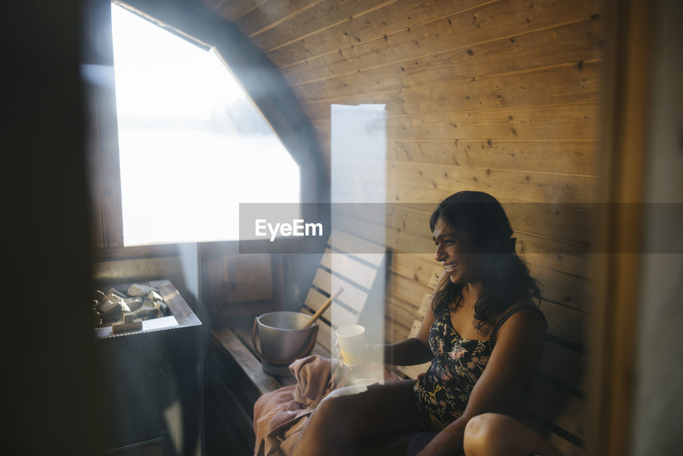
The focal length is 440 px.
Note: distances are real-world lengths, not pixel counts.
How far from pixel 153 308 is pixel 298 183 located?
0.98 m

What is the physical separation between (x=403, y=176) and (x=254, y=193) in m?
0.87

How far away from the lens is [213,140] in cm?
205

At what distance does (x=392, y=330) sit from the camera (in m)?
1.71

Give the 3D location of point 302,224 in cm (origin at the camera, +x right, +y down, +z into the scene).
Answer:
(-21, -2, 232)

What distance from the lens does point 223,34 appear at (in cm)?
196

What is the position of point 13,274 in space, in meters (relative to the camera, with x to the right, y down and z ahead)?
(-0.18, 0.03, 0.24)

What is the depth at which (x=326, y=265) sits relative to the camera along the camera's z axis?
2230mm

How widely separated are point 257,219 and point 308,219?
27 cm

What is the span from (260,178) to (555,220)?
1.47 meters

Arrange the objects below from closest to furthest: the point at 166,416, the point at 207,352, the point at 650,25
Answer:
the point at 650,25
the point at 166,416
the point at 207,352

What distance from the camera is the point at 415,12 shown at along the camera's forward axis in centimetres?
120

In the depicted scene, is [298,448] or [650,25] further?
[298,448]

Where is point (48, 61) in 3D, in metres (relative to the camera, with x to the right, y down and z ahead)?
(-0.16, -0.09, 0.25)

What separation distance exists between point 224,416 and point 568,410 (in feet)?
4.60

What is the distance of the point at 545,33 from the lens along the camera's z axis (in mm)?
948

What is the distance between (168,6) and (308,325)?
1443 mm

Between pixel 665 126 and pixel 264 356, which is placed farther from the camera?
pixel 264 356

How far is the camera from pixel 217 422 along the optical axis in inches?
73.1

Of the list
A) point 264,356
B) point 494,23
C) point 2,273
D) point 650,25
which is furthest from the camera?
point 264,356

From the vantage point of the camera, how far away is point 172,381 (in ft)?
4.62

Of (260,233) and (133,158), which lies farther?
(260,233)

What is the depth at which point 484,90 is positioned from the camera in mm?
1160
